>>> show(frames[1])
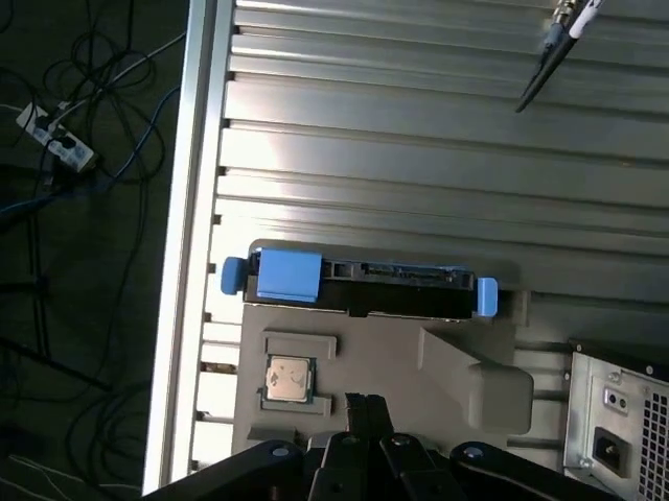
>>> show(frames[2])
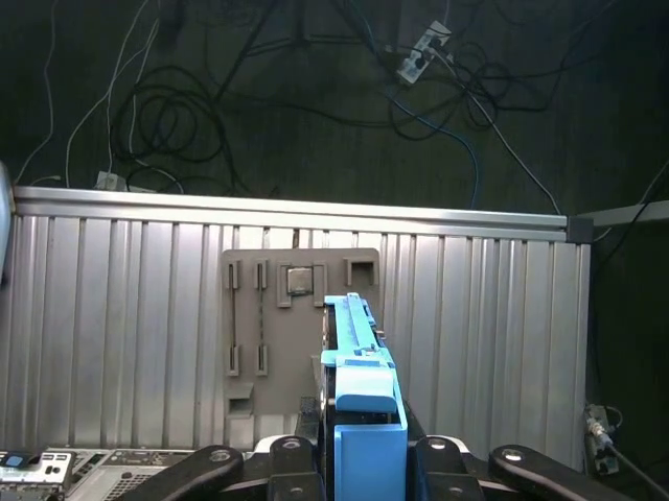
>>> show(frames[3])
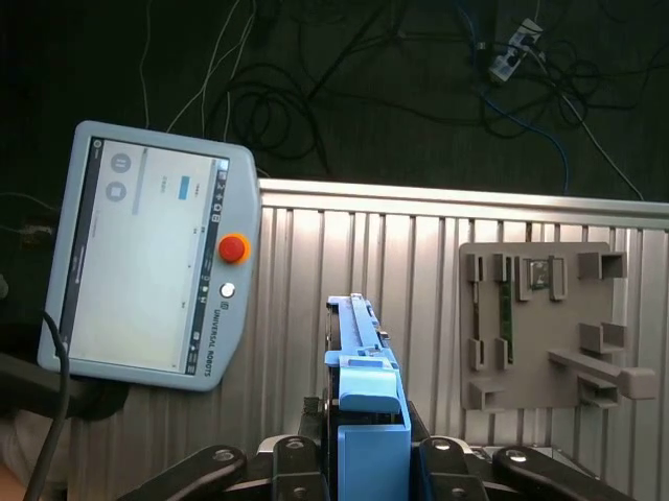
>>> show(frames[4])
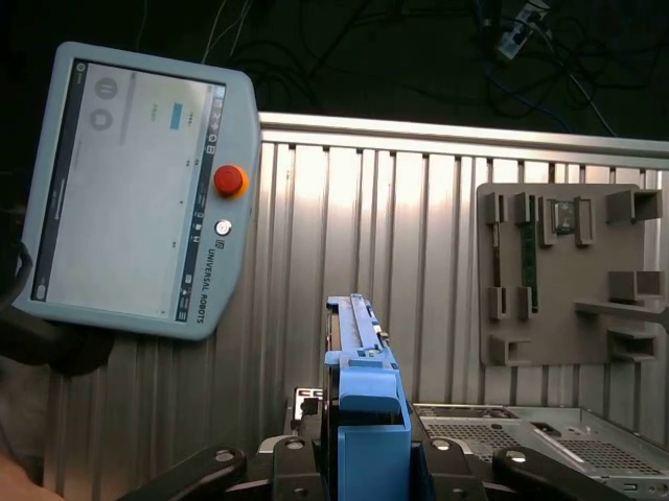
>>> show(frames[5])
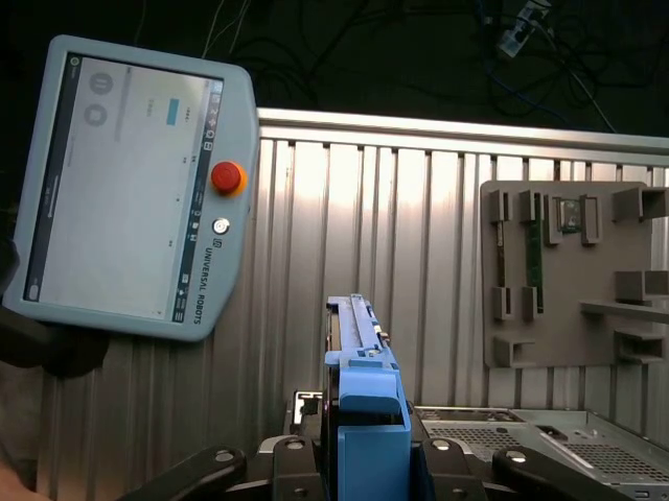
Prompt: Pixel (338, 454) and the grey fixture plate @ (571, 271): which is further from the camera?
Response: the grey fixture plate @ (571, 271)

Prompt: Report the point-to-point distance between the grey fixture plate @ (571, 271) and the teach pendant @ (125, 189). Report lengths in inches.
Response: around 19.9 inches

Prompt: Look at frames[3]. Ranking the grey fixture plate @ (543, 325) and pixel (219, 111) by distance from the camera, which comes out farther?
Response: pixel (219, 111)

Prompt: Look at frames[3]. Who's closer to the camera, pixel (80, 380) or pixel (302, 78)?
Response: pixel (80, 380)

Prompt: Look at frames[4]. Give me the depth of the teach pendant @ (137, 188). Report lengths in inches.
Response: around 17.3 inches

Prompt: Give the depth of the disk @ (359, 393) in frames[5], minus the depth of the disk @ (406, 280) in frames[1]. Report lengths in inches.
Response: -2.8 inches

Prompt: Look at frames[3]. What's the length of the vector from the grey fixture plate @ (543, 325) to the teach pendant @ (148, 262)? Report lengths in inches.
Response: around 19.9 inches

